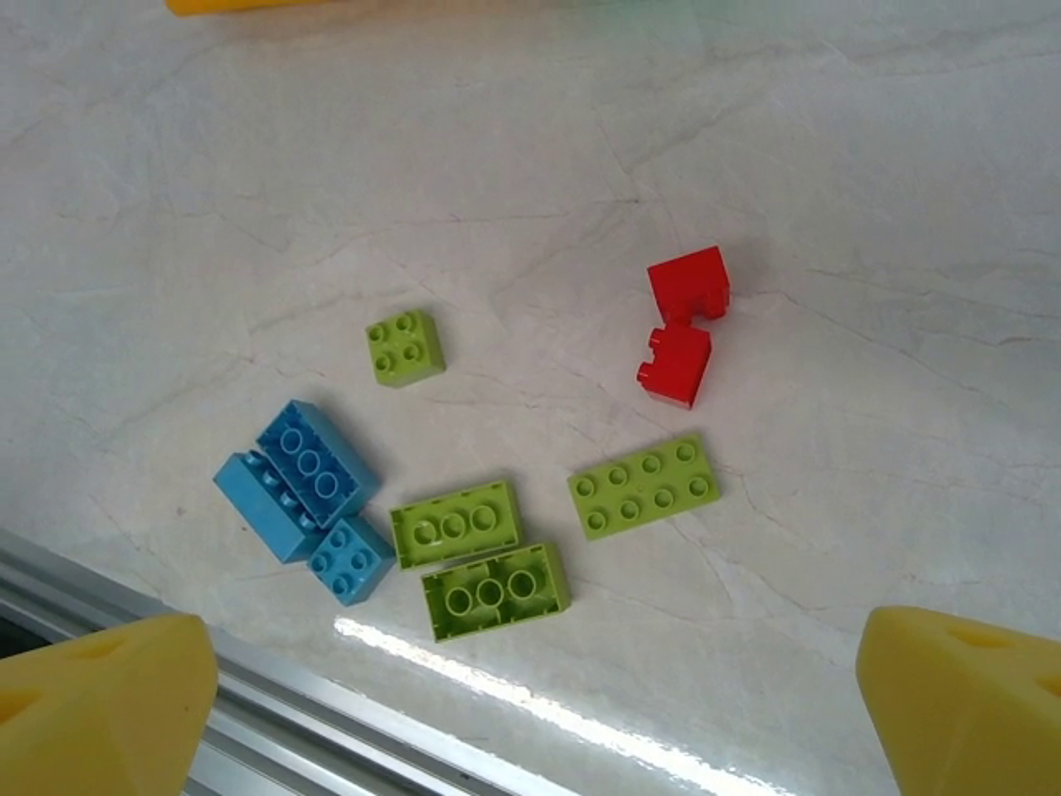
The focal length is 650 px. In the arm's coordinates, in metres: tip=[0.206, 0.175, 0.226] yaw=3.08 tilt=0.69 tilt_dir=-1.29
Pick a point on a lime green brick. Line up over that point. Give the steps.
Lime green brick: pixel (660, 481)
Spot straight below the gripper: (660, 558)
Gap right in the image ≈ 0.003 m
Gap up in the image ≈ 0.035 m
Image right, in the arm's axes = (cos(yaw), sin(yaw)) = (cos(3.08), sin(3.08)) = (-0.998, 0.062)
Image up, in the arm's axes = (-sin(yaw), cos(yaw)) = (-0.062, -0.998)
Move = gap right × image right + gap up × image up = 0.003 × (-0.998, 0.062) + 0.035 × (-0.062, -0.998) = (-0.005, -0.035) m
Target = tip + move = (0.206, 0.175) + (-0.005, -0.035) = (0.201, 0.140) m
Distance to move = √((-0.005)² + (-0.035)²) = 0.035 m
Lined up before moving (within 0.02 m)? 0.035 ≥ 0.02, so no
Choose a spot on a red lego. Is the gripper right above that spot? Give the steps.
Red lego: pixel (690, 286)
Spot straight below the gripper: (660, 558)
Gap right in the image ≈ 0.022 m
Gap up in the image ≈ 0.117 m
Image right, in the arm's axes = (cos(yaw), sin(yaw)) = (cos(3.08), sin(3.08)) = (-0.998, 0.062)
Image up, in the arm's axes = (-sin(yaw), cos(yaw)) = (-0.062, -0.998)
Move = gap right × image right + gap up × image up = 0.022 × (-0.998, 0.062) + 0.117 × (-0.062, -0.998) = (-0.029, -0.115) m
Target = tip + move = (0.206, 0.175) + (-0.029, -0.115) = (0.177, 0.060) m
Distance to move = √((-0.029)² + (-0.115)²) = 0.119 m
Lined up (within 0.02 m)? 0.119 ≥ 0.02, so no
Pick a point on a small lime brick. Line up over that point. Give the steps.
Small lime brick: pixel (403, 340)
Spot straight below the gripper: (660, 558)
Gap right in the image ≈ -0.121 m
Gap up in the image ≈ 0.110 m
Image right, in the arm's axes = (cos(yaw), sin(yaw)) = (cos(3.08), sin(3.08)) = (-0.998, 0.062)
Image up, in the arm's axes = (-sin(yaw), cos(yaw)) = (-0.062, -0.998)
Move = gap right × image right + gap up × image up = -0.121 × (-0.998, 0.062) + 0.110 × (-0.062, -0.998) = (0.114, -0.117) m
Target = tip + move = (0.206, 0.175) + (0.114, -0.117) = (0.320, 0.058) m
Distance to move = √(0.114² + (-0.117)²) = 0.163 m
Lined up before moving (within 0.02 m)? 0.163 ≥ 0.02, so no
